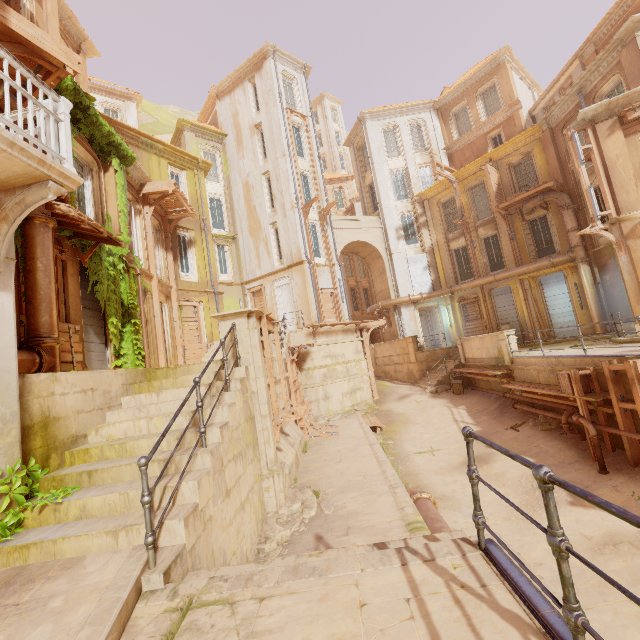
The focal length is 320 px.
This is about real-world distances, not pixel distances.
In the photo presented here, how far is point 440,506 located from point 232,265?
66.6 feet

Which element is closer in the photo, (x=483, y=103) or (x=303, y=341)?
(x=303, y=341)

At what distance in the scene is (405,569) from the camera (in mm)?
2639

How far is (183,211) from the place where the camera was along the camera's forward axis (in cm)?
1734

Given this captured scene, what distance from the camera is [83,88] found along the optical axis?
15.3 m

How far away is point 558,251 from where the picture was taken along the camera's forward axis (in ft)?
63.2

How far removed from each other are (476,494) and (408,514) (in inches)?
159

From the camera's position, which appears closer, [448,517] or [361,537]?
[361,537]

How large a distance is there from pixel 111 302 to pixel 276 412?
6943 mm

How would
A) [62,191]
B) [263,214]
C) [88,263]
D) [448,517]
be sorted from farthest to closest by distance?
[263,214] > [88,263] > [448,517] > [62,191]

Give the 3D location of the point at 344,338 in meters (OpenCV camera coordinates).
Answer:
(1.47, 1.11, 19.25)

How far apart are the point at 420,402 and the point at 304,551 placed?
13530mm

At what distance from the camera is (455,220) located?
22.3 meters

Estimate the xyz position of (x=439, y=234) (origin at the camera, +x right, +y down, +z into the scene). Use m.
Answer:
(9.38, -6.71, 25.11)

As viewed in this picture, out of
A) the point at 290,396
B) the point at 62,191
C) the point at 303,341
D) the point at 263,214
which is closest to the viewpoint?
the point at 62,191

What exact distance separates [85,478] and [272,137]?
2400cm

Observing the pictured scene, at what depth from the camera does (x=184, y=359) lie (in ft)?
54.2

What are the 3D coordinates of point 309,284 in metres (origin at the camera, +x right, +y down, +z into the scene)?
(-0.68, -2.32, 20.88)

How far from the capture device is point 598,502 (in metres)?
1.43

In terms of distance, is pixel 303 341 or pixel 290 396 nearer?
pixel 290 396

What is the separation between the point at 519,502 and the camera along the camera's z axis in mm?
8531

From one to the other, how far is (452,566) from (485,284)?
72.3 feet

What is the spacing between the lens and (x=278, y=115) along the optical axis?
22.5m
